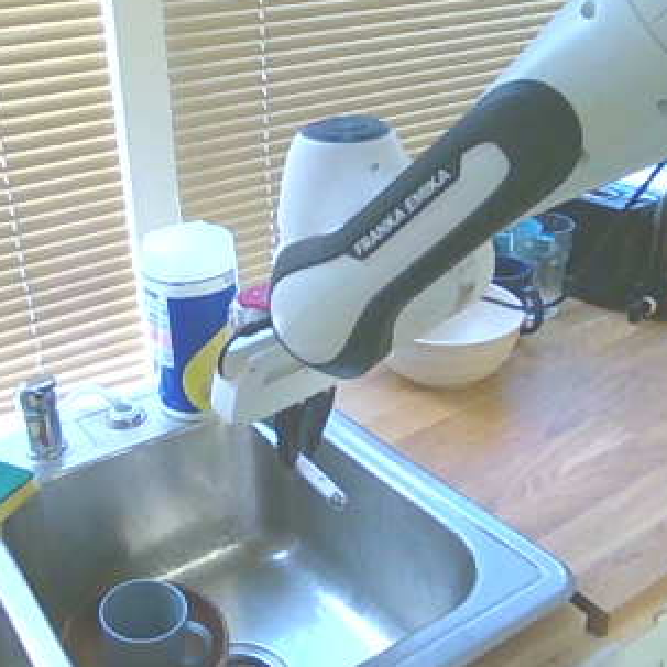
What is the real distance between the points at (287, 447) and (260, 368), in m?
0.159
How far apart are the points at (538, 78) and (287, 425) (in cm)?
45.4
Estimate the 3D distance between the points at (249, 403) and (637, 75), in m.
0.412
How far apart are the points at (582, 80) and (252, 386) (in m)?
0.376
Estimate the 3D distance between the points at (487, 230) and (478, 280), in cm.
15.4
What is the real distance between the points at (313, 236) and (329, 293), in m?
0.120
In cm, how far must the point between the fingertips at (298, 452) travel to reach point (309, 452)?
1.4
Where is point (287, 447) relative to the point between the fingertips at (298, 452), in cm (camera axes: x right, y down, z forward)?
-1.1, -0.6, -0.8
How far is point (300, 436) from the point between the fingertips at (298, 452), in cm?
3.9
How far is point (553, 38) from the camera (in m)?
0.453
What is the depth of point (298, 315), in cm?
57.1
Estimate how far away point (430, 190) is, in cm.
48.8
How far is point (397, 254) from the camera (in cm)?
51.5
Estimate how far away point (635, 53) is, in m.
0.423
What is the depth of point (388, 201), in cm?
51.1
